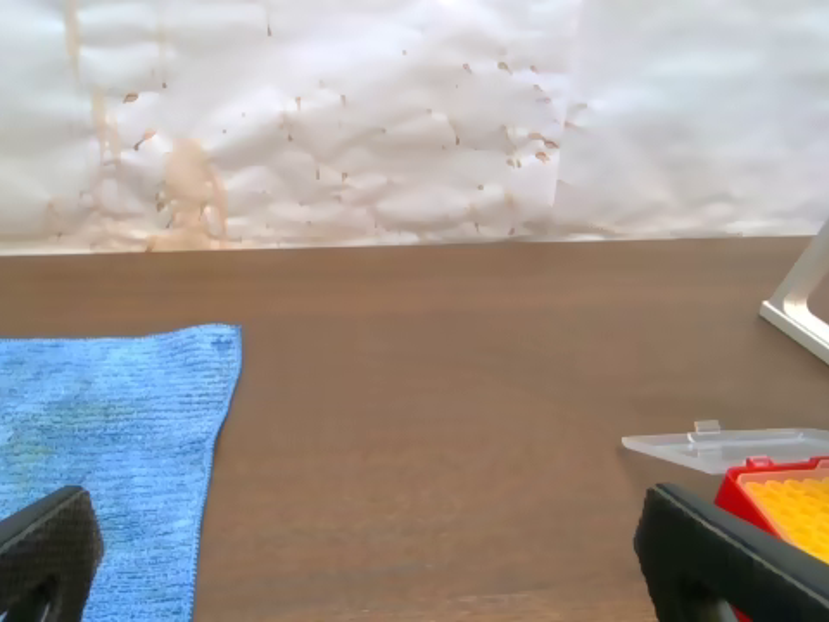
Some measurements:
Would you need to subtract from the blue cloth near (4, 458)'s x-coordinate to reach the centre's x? no
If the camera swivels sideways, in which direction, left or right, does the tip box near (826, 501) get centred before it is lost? right
